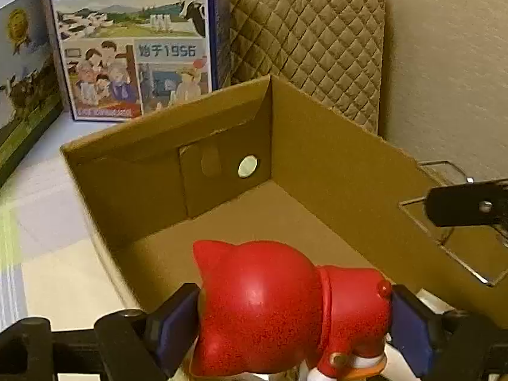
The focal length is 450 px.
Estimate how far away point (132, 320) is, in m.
0.101
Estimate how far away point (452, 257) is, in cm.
30.8
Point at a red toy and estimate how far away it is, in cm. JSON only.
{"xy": [276, 312], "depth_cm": 12.5}
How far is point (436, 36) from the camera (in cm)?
80.2
